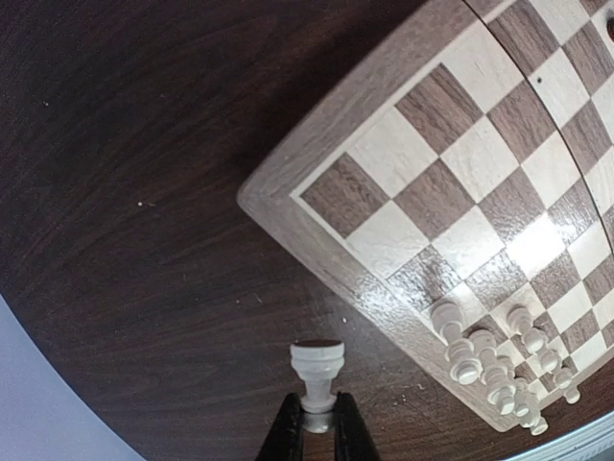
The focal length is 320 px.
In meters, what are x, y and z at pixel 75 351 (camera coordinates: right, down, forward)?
(-0.254, 0.118, 0.262)

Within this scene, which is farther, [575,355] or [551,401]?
[551,401]

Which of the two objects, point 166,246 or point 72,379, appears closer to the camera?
point 166,246

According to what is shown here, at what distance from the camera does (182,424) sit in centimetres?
28.7

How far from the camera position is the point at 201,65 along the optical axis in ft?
0.49

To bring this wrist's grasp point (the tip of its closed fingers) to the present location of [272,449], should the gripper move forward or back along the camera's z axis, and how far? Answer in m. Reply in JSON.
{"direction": "back", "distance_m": 0.030}

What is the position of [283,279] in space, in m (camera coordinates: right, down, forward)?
(-0.020, 0.024, 0.198)

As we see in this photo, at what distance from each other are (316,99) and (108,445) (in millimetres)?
488

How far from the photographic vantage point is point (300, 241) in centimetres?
15.9

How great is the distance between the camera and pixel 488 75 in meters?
0.12

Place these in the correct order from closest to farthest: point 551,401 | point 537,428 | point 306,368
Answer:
point 306,368 → point 537,428 → point 551,401

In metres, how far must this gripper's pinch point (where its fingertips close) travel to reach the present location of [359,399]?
0.17

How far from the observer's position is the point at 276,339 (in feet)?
0.72

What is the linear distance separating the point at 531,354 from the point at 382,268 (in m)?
0.13

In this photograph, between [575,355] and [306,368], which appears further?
[575,355]

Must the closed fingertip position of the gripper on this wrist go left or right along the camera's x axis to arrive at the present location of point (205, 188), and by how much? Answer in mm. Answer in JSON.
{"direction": "left", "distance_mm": 65}

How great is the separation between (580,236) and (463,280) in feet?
0.26

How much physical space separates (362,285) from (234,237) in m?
0.08

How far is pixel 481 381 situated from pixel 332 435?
0.491 feet

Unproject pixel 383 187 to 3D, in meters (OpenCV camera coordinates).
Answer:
(0.031, -0.024, 0.144)

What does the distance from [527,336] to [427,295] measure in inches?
2.51

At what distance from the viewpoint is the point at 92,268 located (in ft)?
0.69

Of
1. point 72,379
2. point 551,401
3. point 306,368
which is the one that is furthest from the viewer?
point 72,379

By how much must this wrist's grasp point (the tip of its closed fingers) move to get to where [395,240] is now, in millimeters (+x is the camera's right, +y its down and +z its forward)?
(38, -53, 61)

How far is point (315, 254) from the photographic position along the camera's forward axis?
16.1cm

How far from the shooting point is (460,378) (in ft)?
0.41

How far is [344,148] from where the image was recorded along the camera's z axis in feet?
0.45
